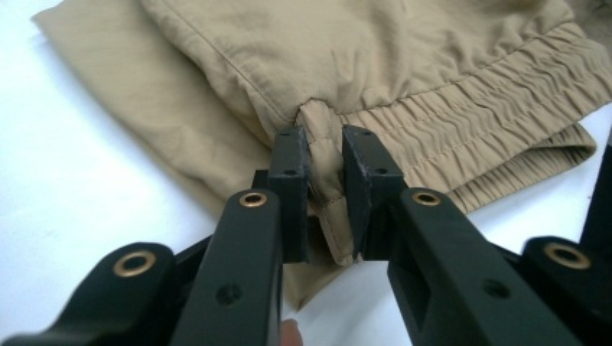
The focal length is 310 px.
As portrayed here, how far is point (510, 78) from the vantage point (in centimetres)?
16.8

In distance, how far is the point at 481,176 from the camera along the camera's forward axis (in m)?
0.152

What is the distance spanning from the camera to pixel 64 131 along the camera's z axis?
5.89 inches

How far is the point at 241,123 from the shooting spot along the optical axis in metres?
0.151

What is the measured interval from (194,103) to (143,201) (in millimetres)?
53

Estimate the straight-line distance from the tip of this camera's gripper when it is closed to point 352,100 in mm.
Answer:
56

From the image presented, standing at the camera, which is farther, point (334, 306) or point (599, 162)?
point (599, 162)

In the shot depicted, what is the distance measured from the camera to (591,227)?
0.154 metres

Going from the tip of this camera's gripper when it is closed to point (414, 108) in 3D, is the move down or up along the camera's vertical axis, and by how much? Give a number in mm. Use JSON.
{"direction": "up", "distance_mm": 28}

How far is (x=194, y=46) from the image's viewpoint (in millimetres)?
136

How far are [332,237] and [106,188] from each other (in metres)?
0.103

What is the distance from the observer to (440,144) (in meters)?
0.145

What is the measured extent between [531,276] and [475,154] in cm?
9.3

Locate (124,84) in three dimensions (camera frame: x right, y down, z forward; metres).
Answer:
(-0.089, -0.044, 0.153)

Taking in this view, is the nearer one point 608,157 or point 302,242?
point 302,242

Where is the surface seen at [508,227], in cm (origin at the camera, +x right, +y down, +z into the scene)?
(9.8, 2.6, 15.1)

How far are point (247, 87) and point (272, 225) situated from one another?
0.071 metres

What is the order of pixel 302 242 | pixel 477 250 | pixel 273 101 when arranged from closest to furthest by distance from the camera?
pixel 477 250 < pixel 302 242 < pixel 273 101

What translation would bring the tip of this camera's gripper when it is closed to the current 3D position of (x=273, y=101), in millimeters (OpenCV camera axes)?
(-17, -23, 12)

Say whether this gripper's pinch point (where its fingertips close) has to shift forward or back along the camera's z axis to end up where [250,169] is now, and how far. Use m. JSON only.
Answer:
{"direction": "forward", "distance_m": 0.029}

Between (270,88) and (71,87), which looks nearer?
(270,88)

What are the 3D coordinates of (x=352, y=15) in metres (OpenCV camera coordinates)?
(0.028, -0.094, 0.185)

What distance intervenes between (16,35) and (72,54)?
5.7cm

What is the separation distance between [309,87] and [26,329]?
13.1 cm

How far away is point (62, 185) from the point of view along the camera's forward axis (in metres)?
0.135

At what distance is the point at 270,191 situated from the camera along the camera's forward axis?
82mm

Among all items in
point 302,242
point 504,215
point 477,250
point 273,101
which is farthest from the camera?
point 504,215
